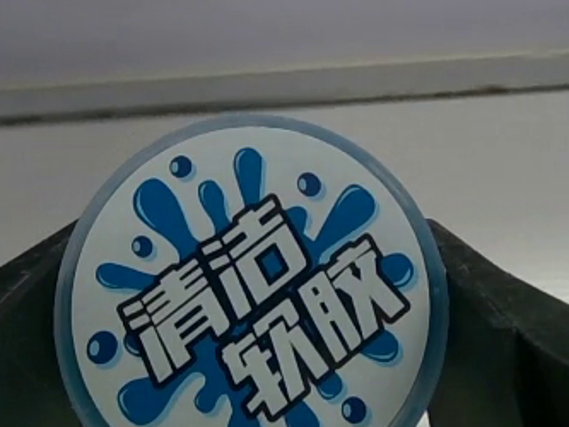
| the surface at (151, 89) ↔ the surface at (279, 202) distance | 15.9 inches |
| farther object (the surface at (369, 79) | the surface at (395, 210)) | The surface at (369, 79) |
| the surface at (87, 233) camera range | 4.2 inches |
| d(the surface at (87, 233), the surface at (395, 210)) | 1.9 inches |
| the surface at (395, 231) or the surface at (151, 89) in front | The surface at (395, 231) |
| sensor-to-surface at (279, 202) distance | 4.3 inches |
